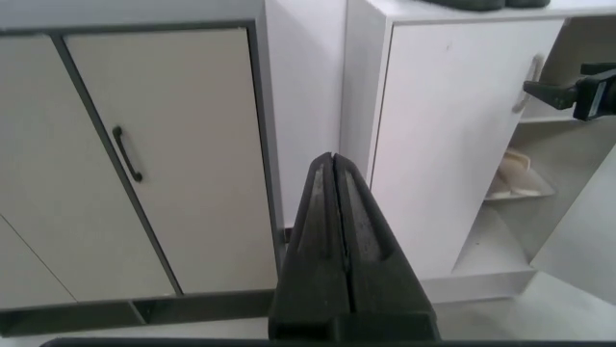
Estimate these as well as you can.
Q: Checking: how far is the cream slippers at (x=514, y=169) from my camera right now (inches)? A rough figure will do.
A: 31 inches
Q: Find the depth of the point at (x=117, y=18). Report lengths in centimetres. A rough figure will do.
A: 43 centimetres
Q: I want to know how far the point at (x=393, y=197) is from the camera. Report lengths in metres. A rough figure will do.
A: 0.62 metres
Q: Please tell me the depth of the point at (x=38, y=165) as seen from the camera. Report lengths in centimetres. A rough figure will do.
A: 51 centimetres
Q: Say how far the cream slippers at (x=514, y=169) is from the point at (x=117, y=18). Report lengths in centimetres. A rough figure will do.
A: 88 centimetres
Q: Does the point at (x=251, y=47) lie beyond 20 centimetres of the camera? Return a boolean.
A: true
